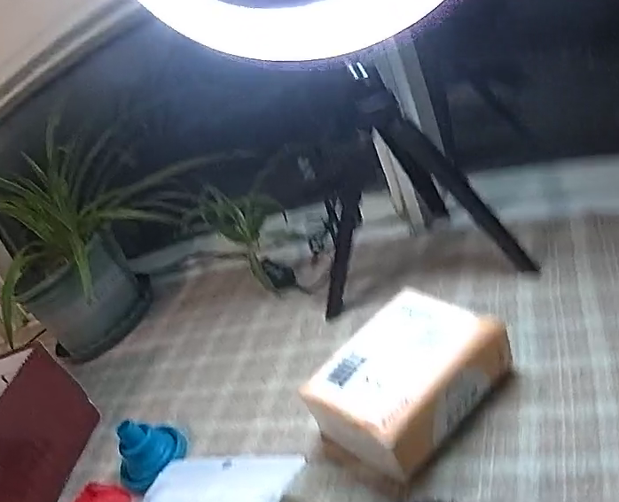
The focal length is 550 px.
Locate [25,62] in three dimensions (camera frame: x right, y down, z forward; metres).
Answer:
(-0.330, -0.239, 0.550)

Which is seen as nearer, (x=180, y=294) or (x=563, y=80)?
(x=563, y=80)

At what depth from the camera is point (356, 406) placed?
295mm

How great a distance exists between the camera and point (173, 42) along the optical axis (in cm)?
55.4

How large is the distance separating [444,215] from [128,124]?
14.40 inches

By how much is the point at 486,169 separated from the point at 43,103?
54.6 cm

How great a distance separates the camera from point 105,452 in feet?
1.44

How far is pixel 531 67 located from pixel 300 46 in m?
0.23

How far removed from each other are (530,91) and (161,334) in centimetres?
44.1

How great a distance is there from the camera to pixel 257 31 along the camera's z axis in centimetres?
36.3

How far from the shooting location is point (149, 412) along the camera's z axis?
46.1cm

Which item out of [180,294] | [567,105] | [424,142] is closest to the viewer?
[424,142]

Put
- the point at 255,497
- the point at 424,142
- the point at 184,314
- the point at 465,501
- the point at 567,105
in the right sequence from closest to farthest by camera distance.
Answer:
1. the point at 465,501
2. the point at 255,497
3. the point at 424,142
4. the point at 567,105
5. the point at 184,314

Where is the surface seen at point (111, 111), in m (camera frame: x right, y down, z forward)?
(-0.239, -0.180, 0.620)

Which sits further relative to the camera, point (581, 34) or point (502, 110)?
point (502, 110)

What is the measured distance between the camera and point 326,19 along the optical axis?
0.34m

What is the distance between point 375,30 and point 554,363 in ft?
0.81

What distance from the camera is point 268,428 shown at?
375 mm

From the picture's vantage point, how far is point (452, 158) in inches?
21.21

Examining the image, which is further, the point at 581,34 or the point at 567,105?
the point at 567,105

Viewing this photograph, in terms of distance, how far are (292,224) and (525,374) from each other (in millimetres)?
358

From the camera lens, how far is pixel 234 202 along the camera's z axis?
1.811 feet

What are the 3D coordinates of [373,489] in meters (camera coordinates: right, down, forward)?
(0.035, 0.137, 0.293)
